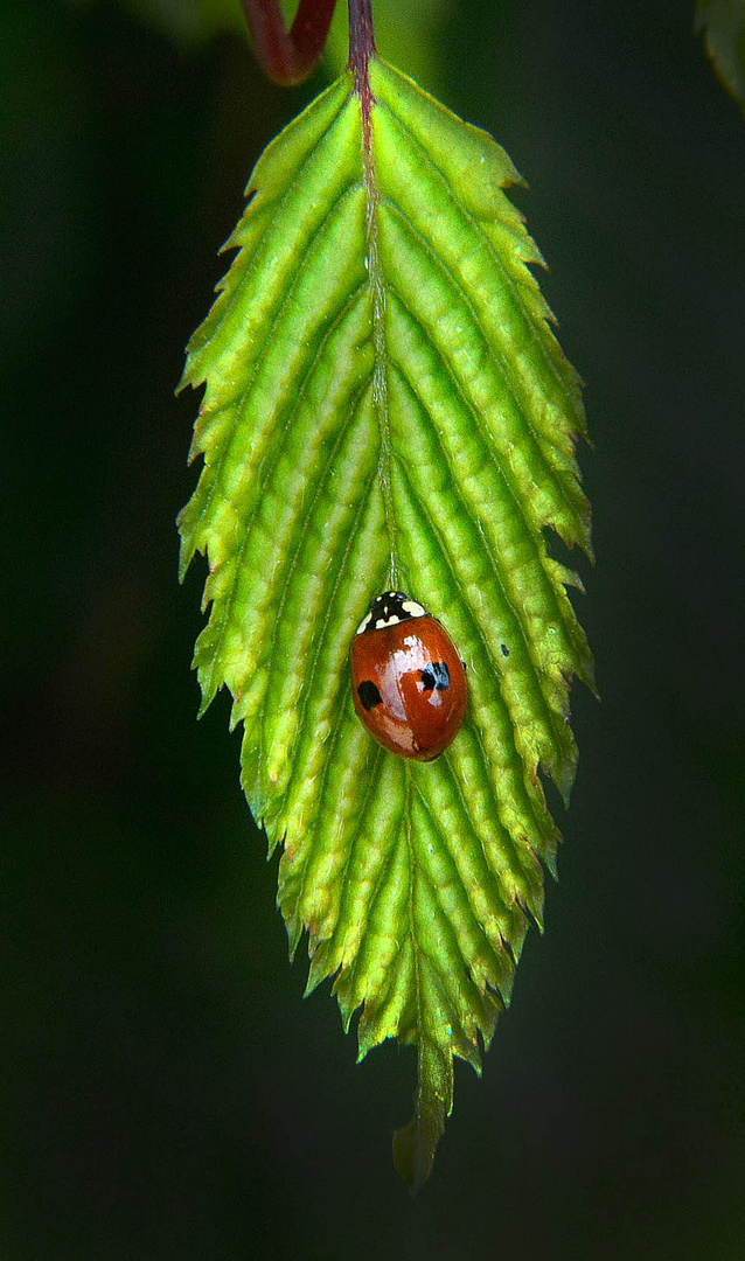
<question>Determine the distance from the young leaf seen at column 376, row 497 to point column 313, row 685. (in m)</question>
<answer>0.006 m.</answer>
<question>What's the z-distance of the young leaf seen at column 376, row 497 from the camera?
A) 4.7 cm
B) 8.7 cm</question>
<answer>A</answer>
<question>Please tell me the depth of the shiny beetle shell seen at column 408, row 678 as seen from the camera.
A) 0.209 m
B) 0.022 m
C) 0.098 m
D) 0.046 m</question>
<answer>D</answer>
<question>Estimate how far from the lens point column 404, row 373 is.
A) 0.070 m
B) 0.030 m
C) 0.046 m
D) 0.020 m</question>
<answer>C</answer>
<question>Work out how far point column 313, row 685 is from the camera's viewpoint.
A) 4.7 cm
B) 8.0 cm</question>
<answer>A</answer>
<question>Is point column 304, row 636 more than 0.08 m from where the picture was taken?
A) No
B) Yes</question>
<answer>A</answer>
